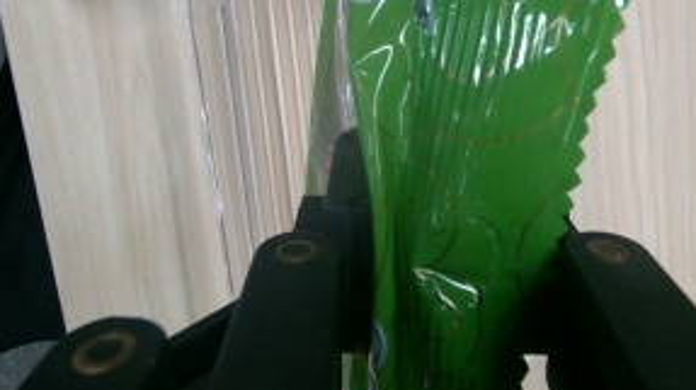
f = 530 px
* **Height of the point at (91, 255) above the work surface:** 0.000 meters
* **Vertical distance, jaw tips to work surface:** 0.198 meters
